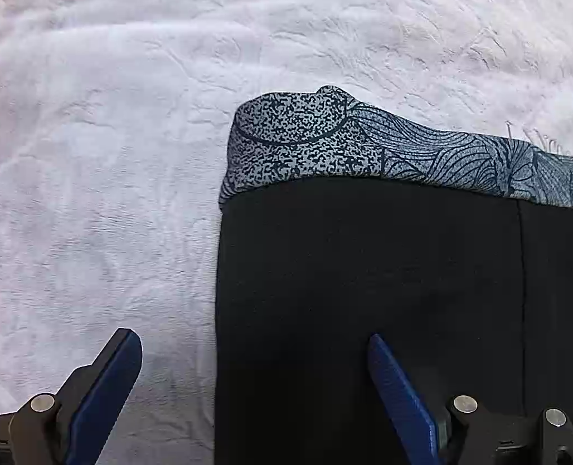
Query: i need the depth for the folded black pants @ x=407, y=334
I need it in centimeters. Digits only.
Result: 14.4
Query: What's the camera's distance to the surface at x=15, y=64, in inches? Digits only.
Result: 6.2
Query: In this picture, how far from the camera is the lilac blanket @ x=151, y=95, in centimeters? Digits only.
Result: 18.3
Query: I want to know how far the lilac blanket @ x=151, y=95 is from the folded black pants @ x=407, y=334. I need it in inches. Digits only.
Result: 7.5
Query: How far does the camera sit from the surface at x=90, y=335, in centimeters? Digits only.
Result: 15.1
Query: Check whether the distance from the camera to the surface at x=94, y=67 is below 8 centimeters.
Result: No.
